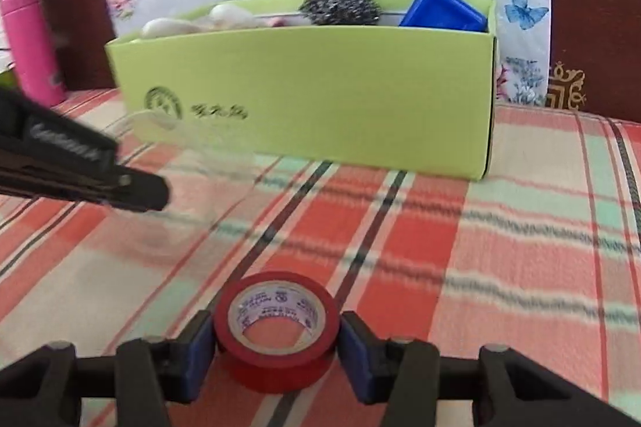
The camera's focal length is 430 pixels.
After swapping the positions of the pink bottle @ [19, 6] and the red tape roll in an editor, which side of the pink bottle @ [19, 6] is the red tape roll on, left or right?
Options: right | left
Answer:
left
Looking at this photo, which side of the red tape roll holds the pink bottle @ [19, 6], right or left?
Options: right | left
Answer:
left
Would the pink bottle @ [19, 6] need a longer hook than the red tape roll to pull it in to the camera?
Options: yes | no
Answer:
yes
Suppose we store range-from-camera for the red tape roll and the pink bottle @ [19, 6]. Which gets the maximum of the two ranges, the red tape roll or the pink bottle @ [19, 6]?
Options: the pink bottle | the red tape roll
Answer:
the pink bottle
